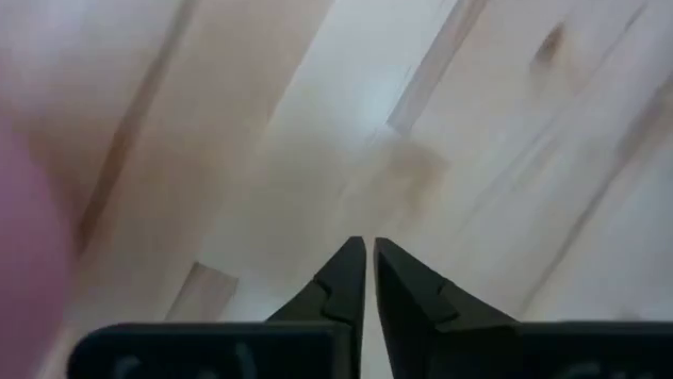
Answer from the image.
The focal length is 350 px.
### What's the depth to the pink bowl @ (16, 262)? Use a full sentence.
The estimated depth of the pink bowl @ (16, 262) from the camera is 14.6 centimeters.

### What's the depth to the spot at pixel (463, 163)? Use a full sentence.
The estimated depth of the spot at pixel (463, 163) from the camera is 16.2 centimeters.

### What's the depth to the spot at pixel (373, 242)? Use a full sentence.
The estimated depth of the spot at pixel (373, 242) from the camera is 16.6 centimeters.

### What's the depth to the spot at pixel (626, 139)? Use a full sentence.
The estimated depth of the spot at pixel (626, 139) from the camera is 17.0 centimeters.

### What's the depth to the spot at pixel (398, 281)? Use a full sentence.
The estimated depth of the spot at pixel (398, 281) from the camera is 7.4 centimeters.

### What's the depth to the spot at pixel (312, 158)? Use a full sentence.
The estimated depth of the spot at pixel (312, 158) from the camera is 15.3 centimeters.

